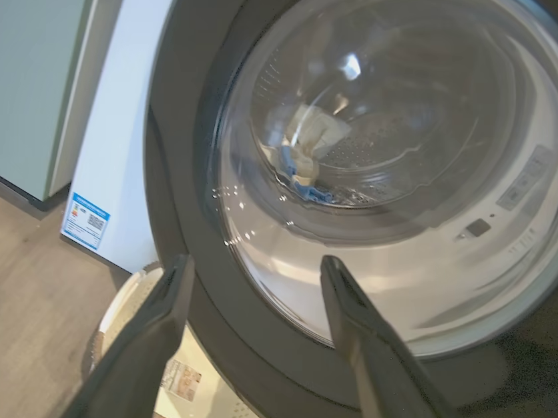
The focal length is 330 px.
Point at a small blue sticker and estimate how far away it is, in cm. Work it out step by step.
Pixel: (86, 222)
Edges: (68, 212), (103, 232)
Span in pixels = √((103 − 68)² + (232 − 212)²) = 40 px
Physical span ≈ 6.9 cm
Depth = focal length × physical span / span in pixels = 330 × 6.9 / 40 = 56.9 cm
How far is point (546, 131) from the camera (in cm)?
32.0
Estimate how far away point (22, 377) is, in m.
0.457
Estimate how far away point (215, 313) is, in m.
0.358
